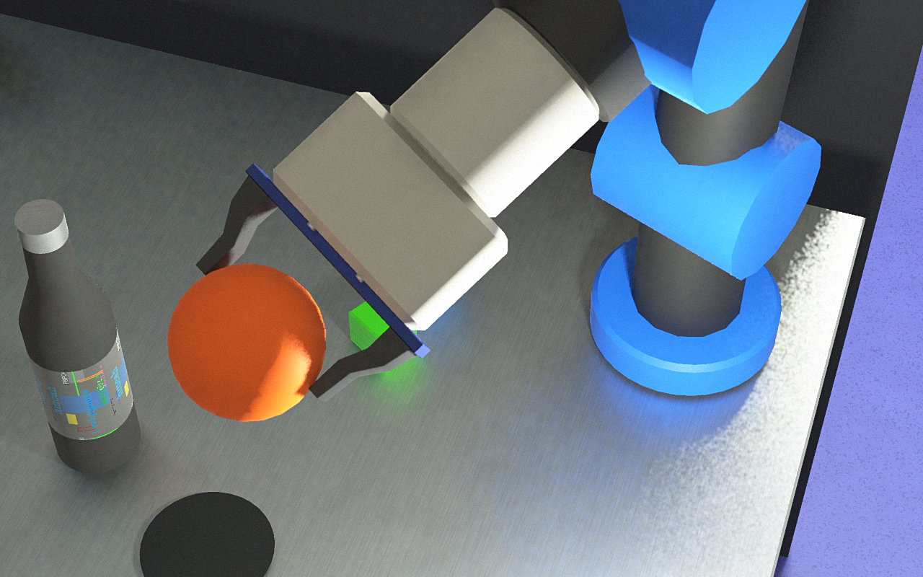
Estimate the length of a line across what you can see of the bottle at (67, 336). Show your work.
True size ≈ 5.9 cm
Endpoints: (25, 347), (115, 324)
Size in the image = √((115 - 25)² + (347 - 324)²) = 93 px
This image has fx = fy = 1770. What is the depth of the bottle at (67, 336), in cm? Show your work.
Distance = focal length · true size / size in the image = 1770 · 5.9 / 93 = 112.3 cm
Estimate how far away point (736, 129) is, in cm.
111.8
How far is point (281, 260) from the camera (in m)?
1.363
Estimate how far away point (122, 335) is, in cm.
131.5
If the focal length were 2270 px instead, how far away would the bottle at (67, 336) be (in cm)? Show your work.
Distance = focal length · true size / size in the image = 2270 · 5.9 / 93 = 144.0 cm
